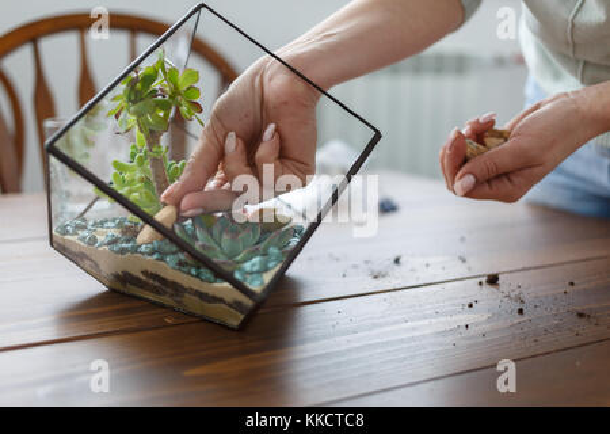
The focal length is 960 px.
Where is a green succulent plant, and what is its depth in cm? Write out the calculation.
Location: (149, 128)
Edges: (137, 204), (163, 52)
Span in pixels = sqrt((163 - 137)**2 + (204 - 52)**2) = 154 px
Physical span ~ 13.2 cm
Depth = focal length * physical span / span in pixels = 960 * 13.2 / 154 = 82.3 cm
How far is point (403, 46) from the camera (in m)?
1.096
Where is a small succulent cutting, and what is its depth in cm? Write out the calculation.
Location: (233, 239)
Edges: (175, 231), (290, 244)
Span in pixels = sqrt((290 - 175)**2 + (244 - 231)**2) = 116 px
Physical span ~ 9.4 cm
Depth = focal length * physical span / span in pixels = 960 * 9.4 / 116 = 77.8 cm
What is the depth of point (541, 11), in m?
1.106
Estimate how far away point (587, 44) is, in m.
1.087
